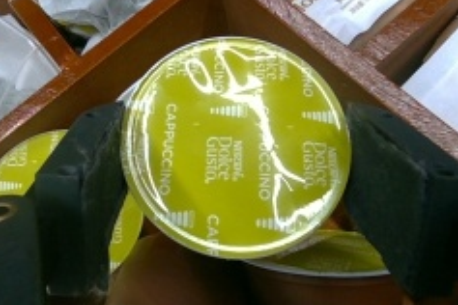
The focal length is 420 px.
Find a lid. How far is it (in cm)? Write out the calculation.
Pixel: (238, 143)
Endpoints: (122, 147), (348, 147)
Span in the image = 348 − 122 = 226 px
True span ≈ 4.5 cm
Distance = focal length × true span ÷ span in the image = 420 × 4.5 ÷ 226 = 8.4 cm
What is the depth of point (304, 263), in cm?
10.6
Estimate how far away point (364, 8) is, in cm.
14.6
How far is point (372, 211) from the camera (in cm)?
8.0
